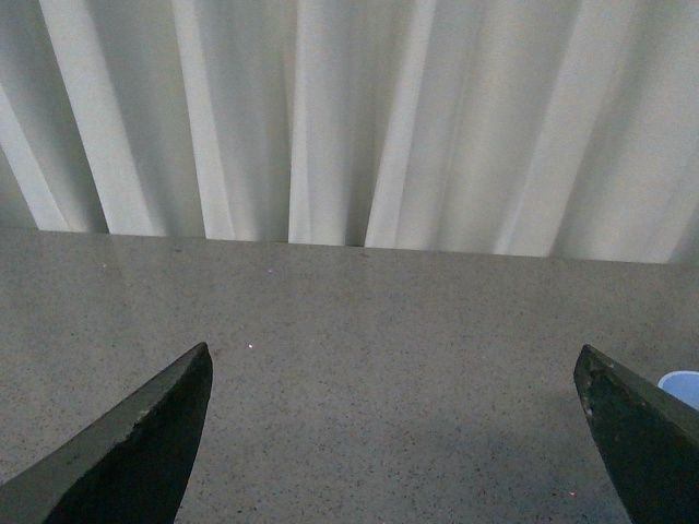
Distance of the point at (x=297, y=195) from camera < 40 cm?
nope
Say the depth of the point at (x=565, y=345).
50.1 cm
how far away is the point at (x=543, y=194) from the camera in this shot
61.3 cm
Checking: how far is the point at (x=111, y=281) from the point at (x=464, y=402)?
47.9 cm
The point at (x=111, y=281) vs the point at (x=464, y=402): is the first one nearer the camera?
nope
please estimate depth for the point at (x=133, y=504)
7.1 cm
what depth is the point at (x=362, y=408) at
41.6 cm
